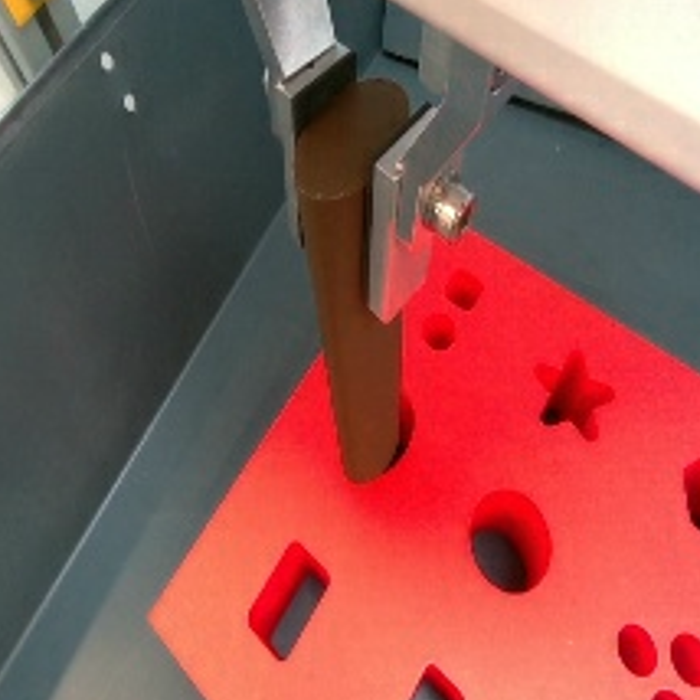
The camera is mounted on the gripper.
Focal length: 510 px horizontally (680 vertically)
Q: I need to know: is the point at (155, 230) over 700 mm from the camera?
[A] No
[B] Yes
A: A
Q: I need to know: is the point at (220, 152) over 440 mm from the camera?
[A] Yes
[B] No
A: B
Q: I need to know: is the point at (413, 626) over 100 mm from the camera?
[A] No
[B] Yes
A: B
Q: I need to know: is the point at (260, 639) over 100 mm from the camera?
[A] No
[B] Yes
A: B
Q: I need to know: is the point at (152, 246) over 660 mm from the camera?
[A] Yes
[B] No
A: B
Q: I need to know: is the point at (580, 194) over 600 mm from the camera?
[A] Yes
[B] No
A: B
